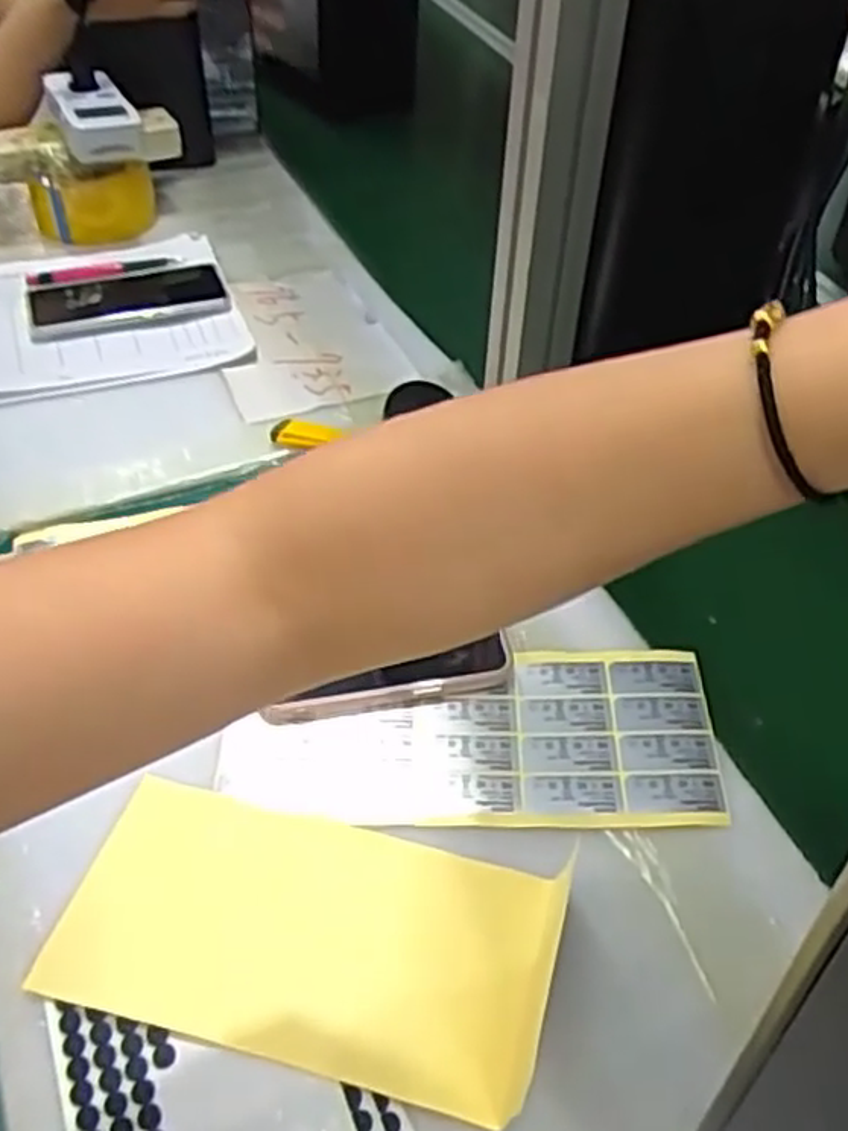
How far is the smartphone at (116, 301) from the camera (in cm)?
86.9
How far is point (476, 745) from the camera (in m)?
0.567
